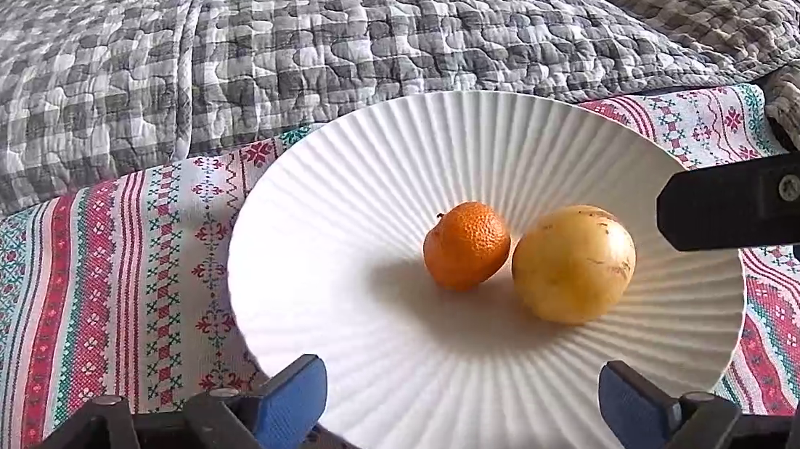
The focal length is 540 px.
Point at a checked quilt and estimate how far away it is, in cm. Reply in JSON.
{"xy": [335, 15], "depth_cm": 32.9}
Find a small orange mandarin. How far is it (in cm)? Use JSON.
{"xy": [467, 245], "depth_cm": 21.8}
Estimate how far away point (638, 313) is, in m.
0.21
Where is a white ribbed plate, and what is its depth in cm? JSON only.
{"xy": [364, 182], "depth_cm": 25.6}
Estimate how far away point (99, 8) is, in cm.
33.8
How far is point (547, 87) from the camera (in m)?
0.34
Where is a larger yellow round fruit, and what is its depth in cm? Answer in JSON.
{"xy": [574, 263], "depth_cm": 19.9}
